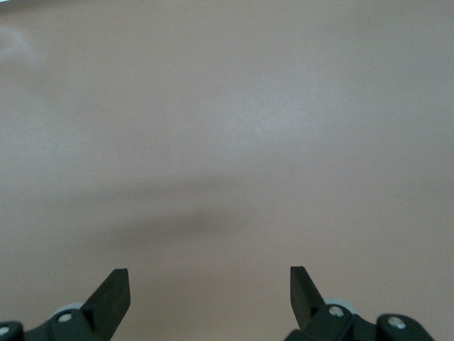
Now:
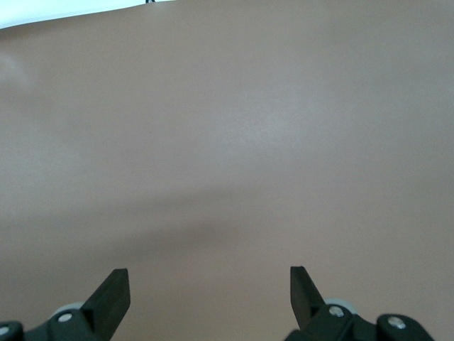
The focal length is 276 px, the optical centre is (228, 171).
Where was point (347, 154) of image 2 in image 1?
[365, 149]
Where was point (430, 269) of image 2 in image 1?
[443, 271]
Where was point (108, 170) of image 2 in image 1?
[117, 155]
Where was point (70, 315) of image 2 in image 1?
on the gripper
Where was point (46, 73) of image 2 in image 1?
[56, 50]
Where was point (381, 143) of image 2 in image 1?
[402, 139]
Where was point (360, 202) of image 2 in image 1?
[375, 199]
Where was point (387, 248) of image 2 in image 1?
[400, 247]
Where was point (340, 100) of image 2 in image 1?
[362, 93]
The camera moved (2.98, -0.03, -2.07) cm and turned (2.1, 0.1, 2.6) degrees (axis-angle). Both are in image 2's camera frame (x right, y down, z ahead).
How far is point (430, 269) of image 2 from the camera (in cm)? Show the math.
In image 1: (443, 271)
Lens distortion: small
Corrected for the turn = (443, 271) rotated by (-2.1, -0.1, -2.6) degrees = (450, 272)
Parallax in x = 450 - 430 = 20 px
Pixels from centre = 450 - 228 = 222 px
Depth = (focal length * move right - pixels from centre * move ahead) / parallax = (276 * 2.98 - 222 * (-2.07)) / 20 = (822.48 - (-459.54)) / 20 = 1282.02 / 20 = 64.1 cm
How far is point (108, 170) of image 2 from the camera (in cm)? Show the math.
In image 1: (117, 155)
Lens distortion: small
Corrected for the turn = (117, 155) rotated by (-2.1, -0.1, -2.6) degrees = (116, 170)
Parallax in x = 116 - 108 = 8 px, too small to triangulate
Depth: about 64.5 cm
